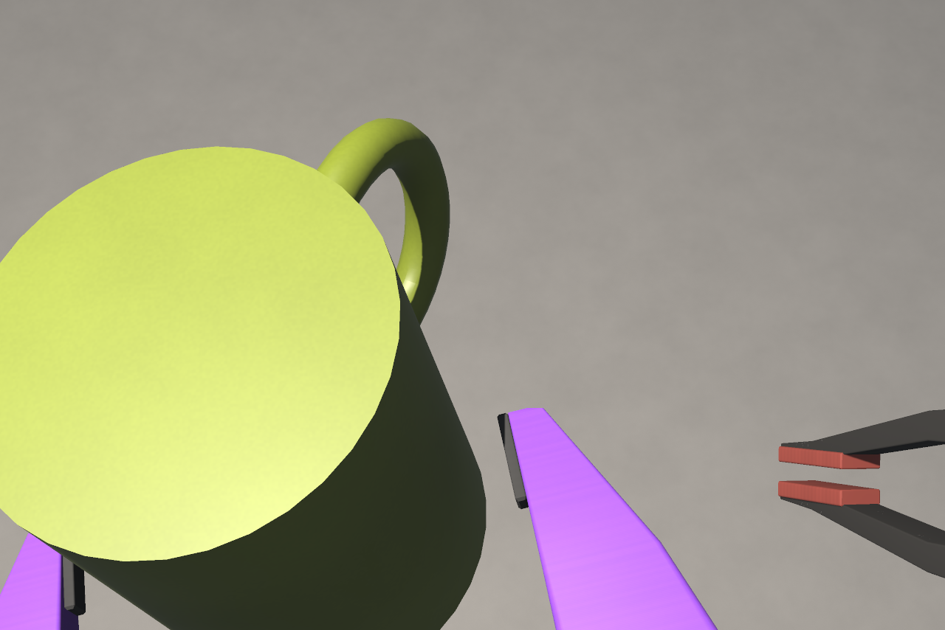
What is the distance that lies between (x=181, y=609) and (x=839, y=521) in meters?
0.319

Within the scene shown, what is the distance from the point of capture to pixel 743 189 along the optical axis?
61.63 inches

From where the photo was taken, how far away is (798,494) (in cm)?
49.0

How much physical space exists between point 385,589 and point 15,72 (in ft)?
5.184

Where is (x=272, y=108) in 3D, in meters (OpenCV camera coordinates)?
(-0.257, -0.265, 1.626)

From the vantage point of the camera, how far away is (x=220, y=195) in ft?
0.704

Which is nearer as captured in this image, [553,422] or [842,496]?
[553,422]

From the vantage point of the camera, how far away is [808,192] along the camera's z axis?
1.563 m

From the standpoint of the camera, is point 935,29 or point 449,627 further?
point 935,29

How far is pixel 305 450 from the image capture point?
0.623ft

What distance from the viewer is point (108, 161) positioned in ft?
5.216

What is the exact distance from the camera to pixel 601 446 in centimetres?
141.2

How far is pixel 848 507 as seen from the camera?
46.5cm

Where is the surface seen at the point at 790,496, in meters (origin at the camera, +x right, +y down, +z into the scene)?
(0.124, 0.071, 0.495)

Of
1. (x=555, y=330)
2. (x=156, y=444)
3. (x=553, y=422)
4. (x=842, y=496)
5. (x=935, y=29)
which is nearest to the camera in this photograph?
(x=156, y=444)

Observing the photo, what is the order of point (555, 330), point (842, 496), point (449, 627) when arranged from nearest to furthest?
point (842, 496) → point (449, 627) → point (555, 330)

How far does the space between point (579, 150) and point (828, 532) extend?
0.555 m

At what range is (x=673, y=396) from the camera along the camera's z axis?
1439mm

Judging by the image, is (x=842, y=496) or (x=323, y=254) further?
(x=842, y=496)

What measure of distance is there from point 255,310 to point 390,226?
1.348 metres

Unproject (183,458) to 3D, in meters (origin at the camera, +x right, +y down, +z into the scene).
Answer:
(-0.044, 0.022, 0.192)

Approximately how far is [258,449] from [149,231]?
47 mm

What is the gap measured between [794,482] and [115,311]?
35.1cm
